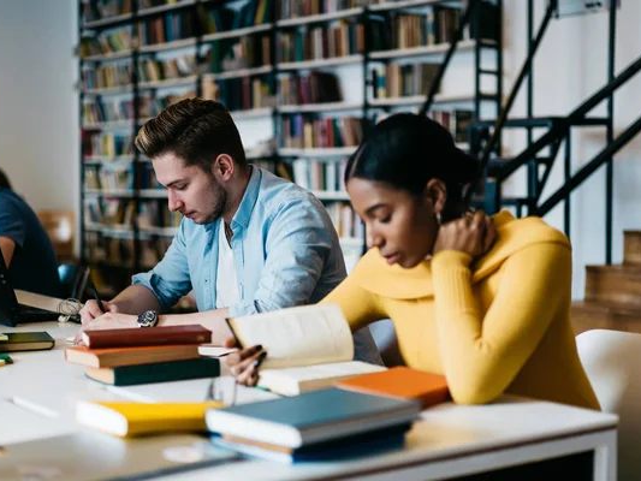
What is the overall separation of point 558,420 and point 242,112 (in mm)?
5974

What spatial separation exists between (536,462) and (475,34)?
4342mm

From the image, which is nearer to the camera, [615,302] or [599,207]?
[615,302]

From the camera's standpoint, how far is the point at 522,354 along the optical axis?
58.0 inches

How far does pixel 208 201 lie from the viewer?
2392 mm

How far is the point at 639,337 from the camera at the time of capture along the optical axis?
1.77 meters

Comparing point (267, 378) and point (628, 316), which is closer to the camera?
point (267, 378)

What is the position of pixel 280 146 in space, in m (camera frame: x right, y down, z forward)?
(-0.27, -0.64, 6.79)

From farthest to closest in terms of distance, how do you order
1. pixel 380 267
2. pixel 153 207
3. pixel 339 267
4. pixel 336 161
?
pixel 153 207
pixel 336 161
pixel 339 267
pixel 380 267

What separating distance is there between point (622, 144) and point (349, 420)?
3670 mm

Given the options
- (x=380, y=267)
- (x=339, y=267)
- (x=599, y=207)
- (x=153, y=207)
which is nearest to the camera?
(x=380, y=267)

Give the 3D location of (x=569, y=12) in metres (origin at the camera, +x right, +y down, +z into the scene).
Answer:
(1.24, -1.14, 4.96)

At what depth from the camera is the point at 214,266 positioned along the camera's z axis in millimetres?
2556

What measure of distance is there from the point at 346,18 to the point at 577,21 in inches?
64.6

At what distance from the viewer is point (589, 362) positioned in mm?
1831

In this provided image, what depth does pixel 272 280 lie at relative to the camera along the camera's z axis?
2.18 metres

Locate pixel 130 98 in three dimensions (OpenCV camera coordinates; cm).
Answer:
(-164, -123, 863)

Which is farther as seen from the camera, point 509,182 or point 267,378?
point 509,182

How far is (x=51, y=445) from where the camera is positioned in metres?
1.23

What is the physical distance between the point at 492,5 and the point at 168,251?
3368 mm

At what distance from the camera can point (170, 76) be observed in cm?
790

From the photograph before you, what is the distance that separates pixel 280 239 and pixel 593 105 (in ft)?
8.60

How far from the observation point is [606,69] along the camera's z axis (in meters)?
5.19
